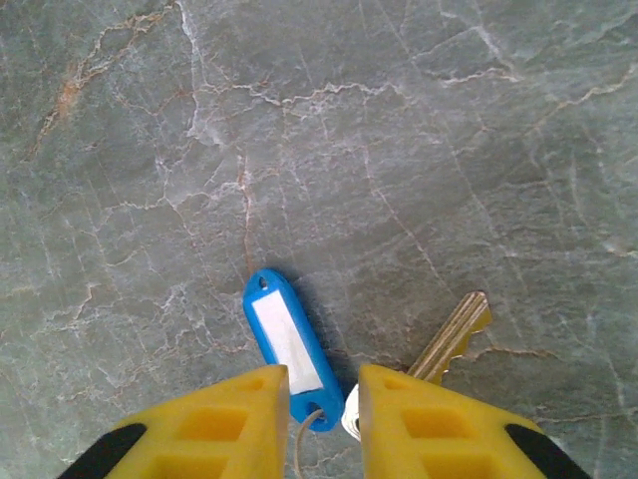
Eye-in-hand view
Q: Find the distance between point (186, 462) and the camera. I need it in centimetres. Format: JSON
A: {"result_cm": 6.0}
Q: How far from the camera would you say point (378, 205) is? I need it in centimetres. Format: JSON
A: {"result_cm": 9.8}
Q: Say the depth of point (220, 390). I need it in centimetres. Format: JSON
A: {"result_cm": 7.7}
